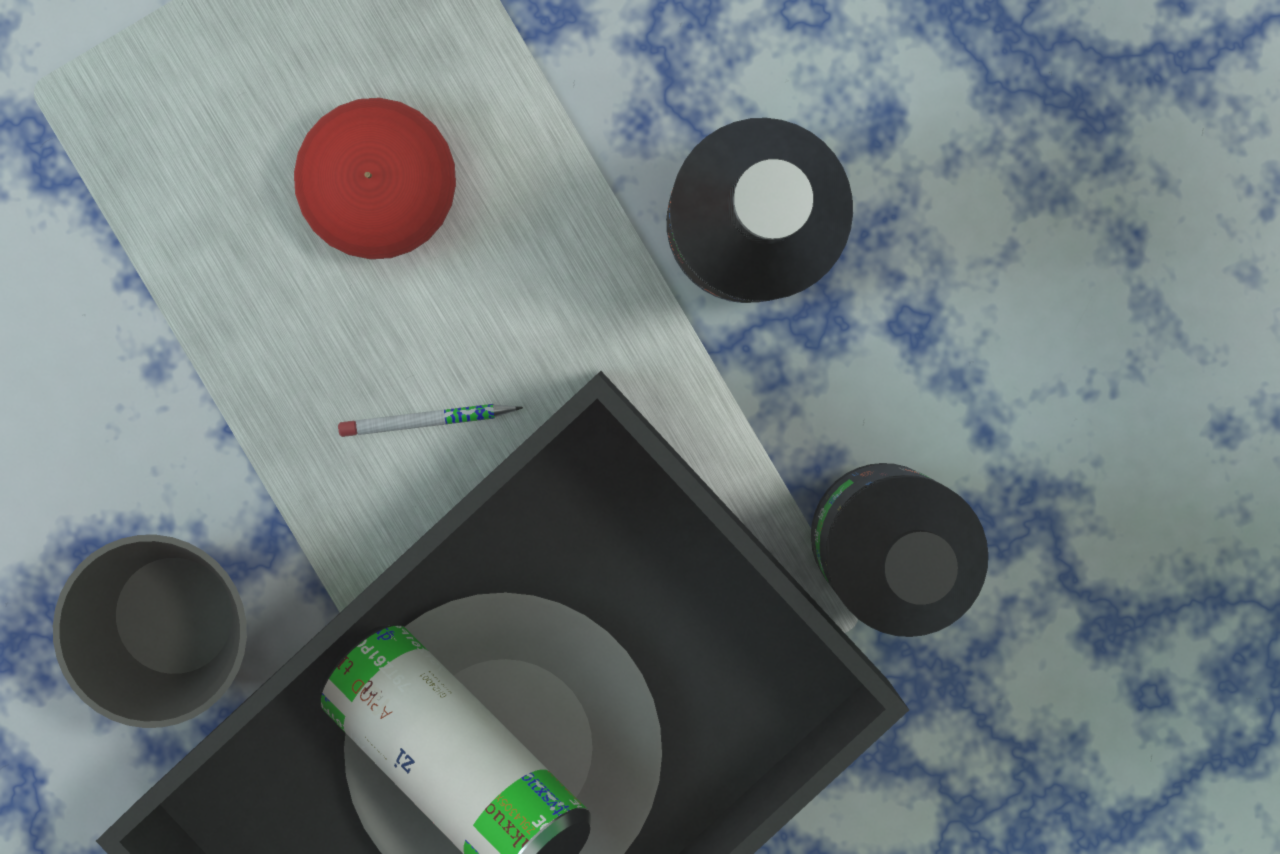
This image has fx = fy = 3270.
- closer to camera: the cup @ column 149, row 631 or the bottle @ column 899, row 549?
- Looking at the cup @ column 149, row 631 and the bottle @ column 899, row 549, what sits nearer the lens is the bottle.
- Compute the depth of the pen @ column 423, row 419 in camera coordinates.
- The photo places the pen @ column 423, row 419 at a depth of 154cm.
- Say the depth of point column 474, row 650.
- Point column 474, row 650 is at a depth of 154cm.
